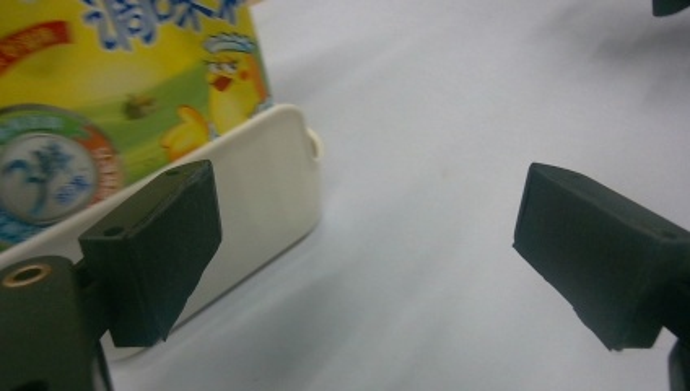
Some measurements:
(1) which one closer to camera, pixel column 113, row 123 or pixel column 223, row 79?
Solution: Pixel column 113, row 123.
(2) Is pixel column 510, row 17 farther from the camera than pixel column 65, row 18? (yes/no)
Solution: Yes.
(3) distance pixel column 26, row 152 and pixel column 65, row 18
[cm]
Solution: Around 4.1cm.
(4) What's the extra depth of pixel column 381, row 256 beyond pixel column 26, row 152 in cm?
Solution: Around 7.7cm.
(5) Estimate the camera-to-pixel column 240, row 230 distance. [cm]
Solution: Around 14.4cm.
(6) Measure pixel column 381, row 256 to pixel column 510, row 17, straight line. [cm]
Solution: Around 33.4cm.
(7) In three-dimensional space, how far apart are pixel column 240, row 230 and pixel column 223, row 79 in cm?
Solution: Around 6.2cm.
